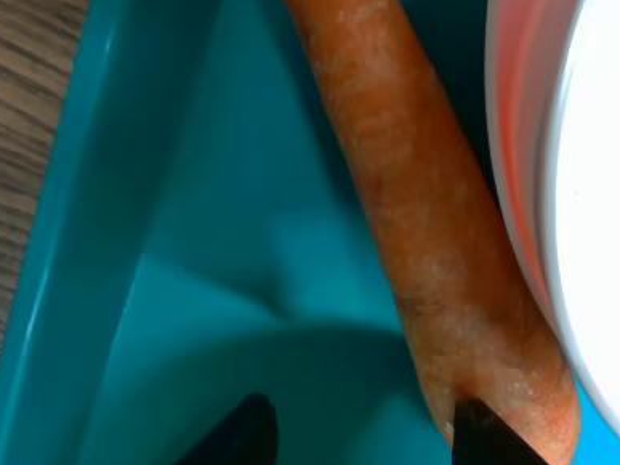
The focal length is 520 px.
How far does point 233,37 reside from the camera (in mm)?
96

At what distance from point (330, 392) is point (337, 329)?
0.02 meters

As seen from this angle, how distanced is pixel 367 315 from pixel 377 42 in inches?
2.29

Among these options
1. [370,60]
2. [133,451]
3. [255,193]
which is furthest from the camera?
[133,451]

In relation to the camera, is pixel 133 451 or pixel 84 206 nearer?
pixel 84 206

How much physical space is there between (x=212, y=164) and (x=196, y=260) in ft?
0.07

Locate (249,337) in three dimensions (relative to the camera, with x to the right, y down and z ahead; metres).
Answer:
(-0.013, 0.023, 0.117)

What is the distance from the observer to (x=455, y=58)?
9.7 centimetres

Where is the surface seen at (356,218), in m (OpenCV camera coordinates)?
(0.010, -0.003, 0.108)

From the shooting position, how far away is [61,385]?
11.2 centimetres

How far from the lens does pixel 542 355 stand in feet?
0.30

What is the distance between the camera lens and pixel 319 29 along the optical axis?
86 mm

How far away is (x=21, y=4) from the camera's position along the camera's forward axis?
98mm

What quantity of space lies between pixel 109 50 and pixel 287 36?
3.0 cm

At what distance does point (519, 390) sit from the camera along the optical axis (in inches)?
3.58

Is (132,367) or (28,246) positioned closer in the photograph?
(28,246)

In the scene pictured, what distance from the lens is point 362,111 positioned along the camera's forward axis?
0.285ft

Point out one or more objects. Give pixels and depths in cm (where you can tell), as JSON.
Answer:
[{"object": "pale pink round plate", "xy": [524, 138]}, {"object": "large teal plastic tray", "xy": [175, 268], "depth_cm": 11.1}, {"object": "small orange carrot", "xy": [406, 186], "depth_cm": 8.8}]
